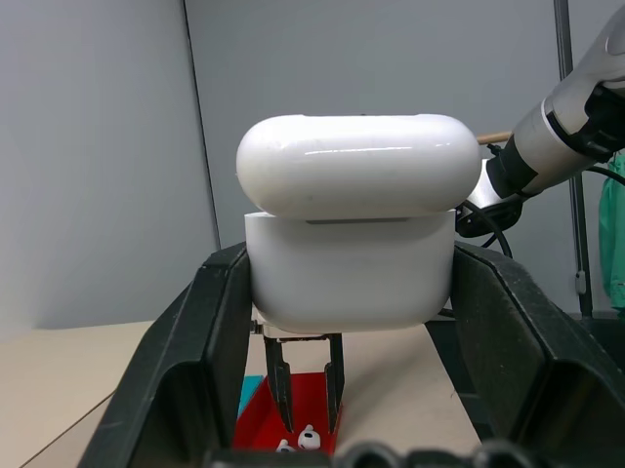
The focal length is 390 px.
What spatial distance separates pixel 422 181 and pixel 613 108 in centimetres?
28.9

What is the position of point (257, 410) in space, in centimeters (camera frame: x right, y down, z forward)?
(-4.8, 15.0, 32.8)

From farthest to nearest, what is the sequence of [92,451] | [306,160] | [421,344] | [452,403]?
1. [421,344]
2. [452,403]
3. [306,160]
4. [92,451]

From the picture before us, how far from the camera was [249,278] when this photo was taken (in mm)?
92

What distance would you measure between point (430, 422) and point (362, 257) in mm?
279

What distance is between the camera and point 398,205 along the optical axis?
7.7 centimetres

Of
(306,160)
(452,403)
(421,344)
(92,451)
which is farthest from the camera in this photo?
(421,344)

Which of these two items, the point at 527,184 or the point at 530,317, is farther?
the point at 527,184

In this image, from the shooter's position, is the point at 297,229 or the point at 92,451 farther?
the point at 297,229

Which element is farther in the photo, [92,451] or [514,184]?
[514,184]

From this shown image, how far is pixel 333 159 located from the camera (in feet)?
0.236

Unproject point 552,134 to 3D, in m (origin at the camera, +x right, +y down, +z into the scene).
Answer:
(0.196, -0.085, 0.310)

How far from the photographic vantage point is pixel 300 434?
12.22 inches

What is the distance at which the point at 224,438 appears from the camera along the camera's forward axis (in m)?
0.069

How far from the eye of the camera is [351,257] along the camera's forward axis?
0.087 meters

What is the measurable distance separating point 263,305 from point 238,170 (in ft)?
0.108

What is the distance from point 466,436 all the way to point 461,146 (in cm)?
28.3

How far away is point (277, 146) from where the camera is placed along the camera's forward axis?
0.072 metres

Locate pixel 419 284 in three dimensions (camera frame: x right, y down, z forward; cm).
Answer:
(2.4, 1.1, 8.7)

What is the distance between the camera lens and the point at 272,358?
11.49 inches

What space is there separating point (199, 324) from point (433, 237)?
0.052m

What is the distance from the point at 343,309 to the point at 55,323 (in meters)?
0.940

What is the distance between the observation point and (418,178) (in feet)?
0.242
